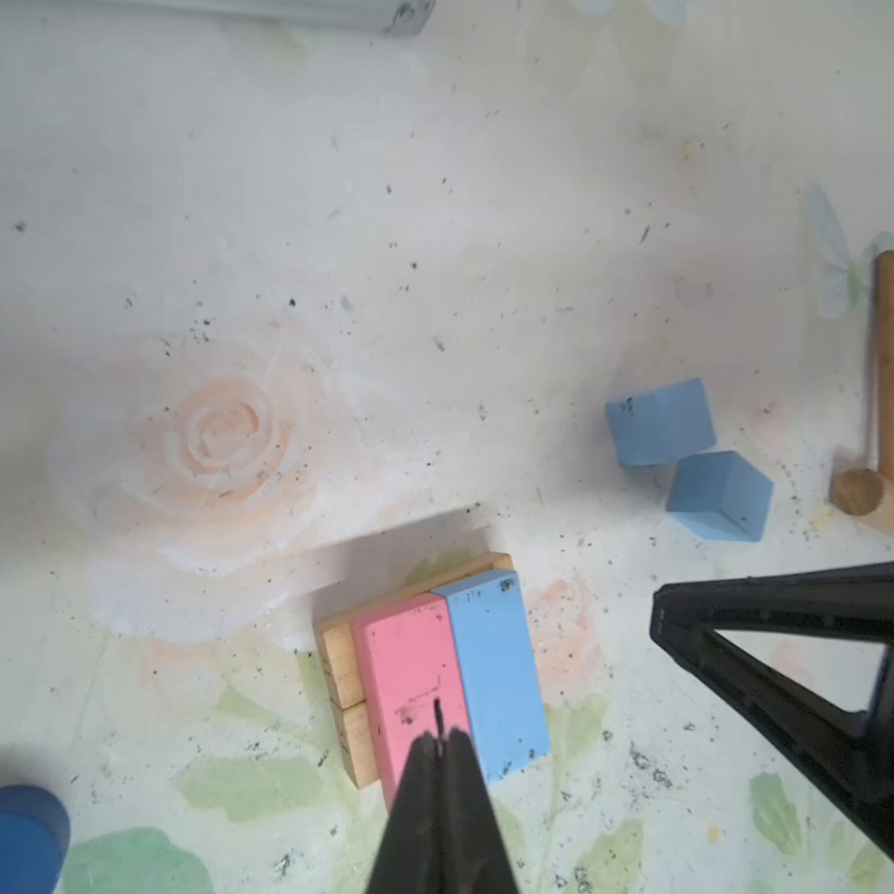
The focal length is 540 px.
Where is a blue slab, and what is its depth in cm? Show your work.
Position in the image: (486, 609)
Edge pixels: (473, 576), (524, 766)
Span in pixels = sqrt((524 - 473)^2 + (766 - 576)^2) = 197 px
True span: about 6.3 cm
Depth = focal length * true span / span in pixels = 540 * 6.3 / 197 = 17.3 cm
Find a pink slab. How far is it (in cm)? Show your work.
Position in the image: (406, 649)
Edge pixels: (368, 708), (462, 690)
Span in pixels = sqrt((462 - 368)^2 + (708 - 690)^2) = 96 px
True span: about 3.1 cm
Depth = focal length * true span / span in pixels = 540 * 3.1 / 96 = 17.4 cm
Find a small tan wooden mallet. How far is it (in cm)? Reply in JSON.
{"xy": [874, 495], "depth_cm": 30.4}
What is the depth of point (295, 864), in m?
0.178
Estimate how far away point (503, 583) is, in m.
0.187
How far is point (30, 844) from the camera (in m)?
0.136
